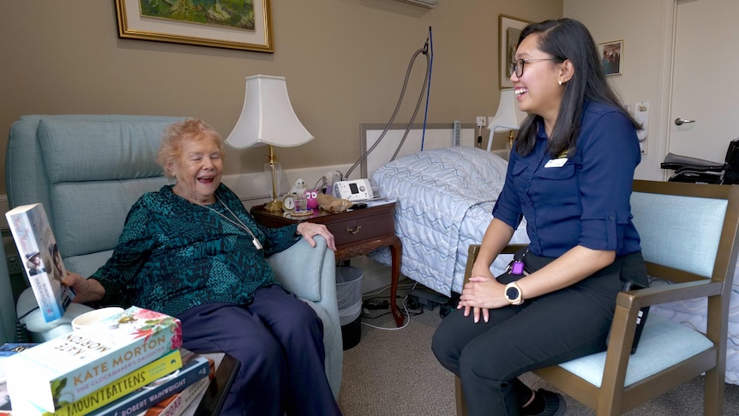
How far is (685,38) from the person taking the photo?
347cm

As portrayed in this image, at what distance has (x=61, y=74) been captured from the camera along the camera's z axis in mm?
1708

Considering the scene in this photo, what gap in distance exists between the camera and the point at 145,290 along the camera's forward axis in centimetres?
134

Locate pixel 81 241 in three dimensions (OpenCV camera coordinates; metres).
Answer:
(-0.93, 0.11, 1.49)

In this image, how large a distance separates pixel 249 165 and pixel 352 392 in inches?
45.0

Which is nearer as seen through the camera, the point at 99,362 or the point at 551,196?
the point at 99,362

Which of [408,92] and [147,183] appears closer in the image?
[147,183]

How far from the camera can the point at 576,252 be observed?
1.07 metres

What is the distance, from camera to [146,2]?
1.83m

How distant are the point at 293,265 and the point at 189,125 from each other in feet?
1.91

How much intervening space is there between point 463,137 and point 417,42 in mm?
737

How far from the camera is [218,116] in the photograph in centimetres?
210

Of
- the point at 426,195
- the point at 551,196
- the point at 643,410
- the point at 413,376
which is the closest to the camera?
the point at 551,196

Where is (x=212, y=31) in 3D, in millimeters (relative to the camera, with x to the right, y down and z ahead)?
(-692, -777, 2020)

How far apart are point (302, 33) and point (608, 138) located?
1.71m

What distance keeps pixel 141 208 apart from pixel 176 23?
942 mm

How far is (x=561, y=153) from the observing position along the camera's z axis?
1157mm

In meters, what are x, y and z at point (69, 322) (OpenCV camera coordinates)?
(-0.64, 0.24, 0.97)

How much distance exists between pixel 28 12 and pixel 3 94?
1.00 feet

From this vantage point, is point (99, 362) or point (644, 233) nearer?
point (99, 362)

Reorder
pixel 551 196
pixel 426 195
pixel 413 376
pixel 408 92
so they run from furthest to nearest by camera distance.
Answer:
pixel 408 92, pixel 426 195, pixel 413 376, pixel 551 196

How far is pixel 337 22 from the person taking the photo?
97.3 inches

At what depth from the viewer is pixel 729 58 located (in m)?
3.26
